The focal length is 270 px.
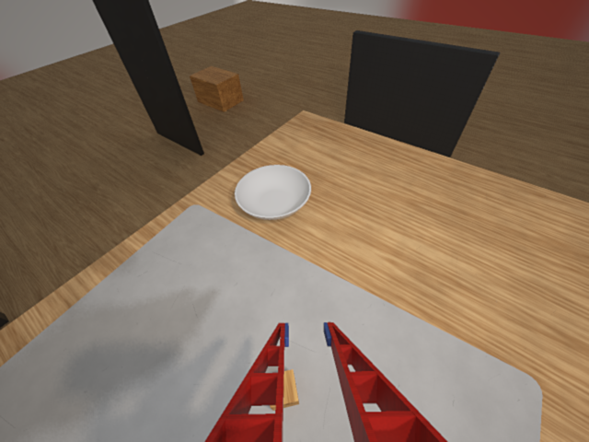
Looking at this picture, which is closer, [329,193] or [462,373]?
[462,373]

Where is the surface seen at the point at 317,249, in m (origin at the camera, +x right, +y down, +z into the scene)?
(0.036, 0.045, 0.432)

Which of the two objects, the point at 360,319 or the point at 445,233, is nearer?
the point at 360,319

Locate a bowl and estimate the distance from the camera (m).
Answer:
(272, 191), 0.517 m

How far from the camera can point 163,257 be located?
1.429 feet

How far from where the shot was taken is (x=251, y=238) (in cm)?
45.1

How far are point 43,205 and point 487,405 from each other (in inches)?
87.14

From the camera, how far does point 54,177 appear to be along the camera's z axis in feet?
5.943

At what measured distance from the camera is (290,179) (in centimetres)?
52.1

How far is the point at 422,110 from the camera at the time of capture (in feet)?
5.049

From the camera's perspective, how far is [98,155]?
195.5 centimetres

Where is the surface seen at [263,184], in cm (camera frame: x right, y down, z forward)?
(-6.0, -7.1, 52.4)

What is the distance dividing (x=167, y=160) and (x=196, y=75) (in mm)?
884

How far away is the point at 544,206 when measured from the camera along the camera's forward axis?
466mm

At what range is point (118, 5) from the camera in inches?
53.48

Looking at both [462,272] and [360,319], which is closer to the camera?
[360,319]

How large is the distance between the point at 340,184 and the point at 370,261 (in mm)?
179

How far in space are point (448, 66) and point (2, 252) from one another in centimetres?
248.9

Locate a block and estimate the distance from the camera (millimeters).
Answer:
[289, 390], 282 millimeters
